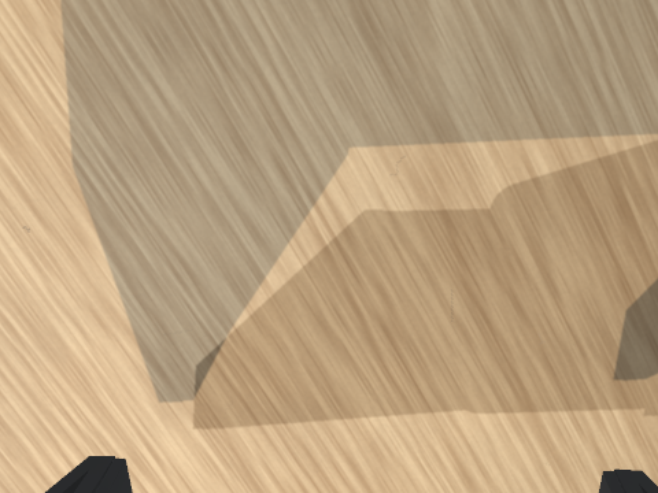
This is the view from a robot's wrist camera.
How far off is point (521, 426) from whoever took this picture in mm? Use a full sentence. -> The camera is separated from point (521, 426) by 125 mm.
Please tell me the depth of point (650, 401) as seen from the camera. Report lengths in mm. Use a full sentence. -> The camera sees point (650, 401) at a depth of 123 mm.
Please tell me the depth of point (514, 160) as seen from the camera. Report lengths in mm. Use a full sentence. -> The depth of point (514, 160) is 112 mm.
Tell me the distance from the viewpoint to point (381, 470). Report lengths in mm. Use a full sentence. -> In this image, the depth of point (381, 470) is roughly 128 mm.
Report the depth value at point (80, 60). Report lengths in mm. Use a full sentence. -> The estimated depth of point (80, 60) from the camera is 111 mm.
